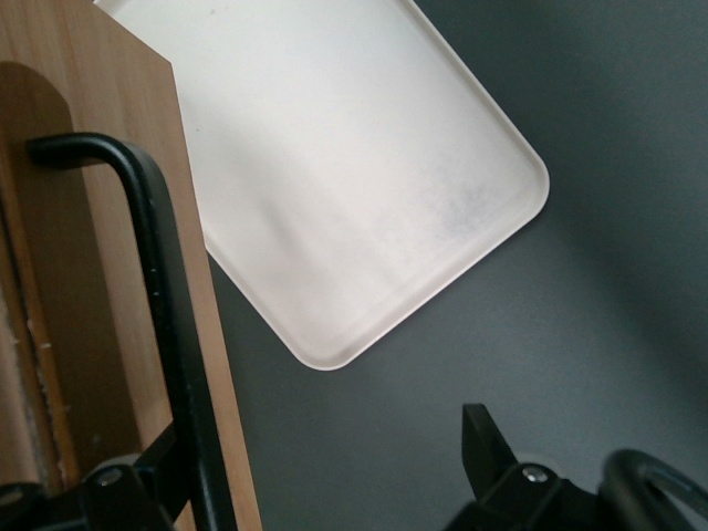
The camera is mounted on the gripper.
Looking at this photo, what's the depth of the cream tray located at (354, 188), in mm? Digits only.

370

